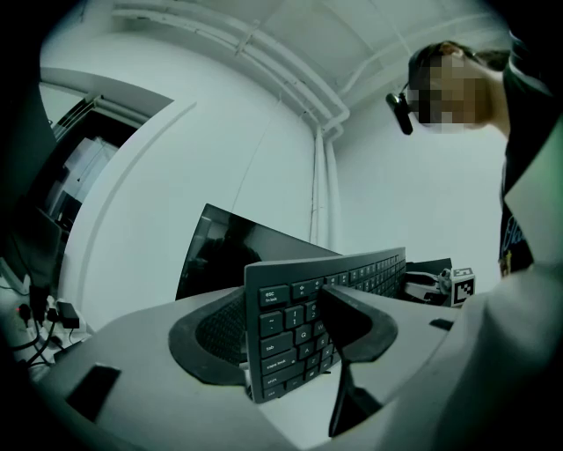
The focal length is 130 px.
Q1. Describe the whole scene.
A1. A two-fingered gripper with dark fingertips holds a dark keyboard tilted on its side above a pale tabletop. Behind it are a dark screen and a white wall with pipes, while cables and other clutter are at the left. A person wearing a dark device on their head leans in from the right.

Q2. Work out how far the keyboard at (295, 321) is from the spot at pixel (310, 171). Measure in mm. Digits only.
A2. 1152

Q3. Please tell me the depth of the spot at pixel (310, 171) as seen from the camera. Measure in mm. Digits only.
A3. 1081

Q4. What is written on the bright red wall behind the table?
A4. The wall is white, not red.

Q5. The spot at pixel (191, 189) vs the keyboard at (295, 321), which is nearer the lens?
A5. keyboard at (295, 321)

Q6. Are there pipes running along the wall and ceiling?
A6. Yes, pipes run along the wall and ceiling.

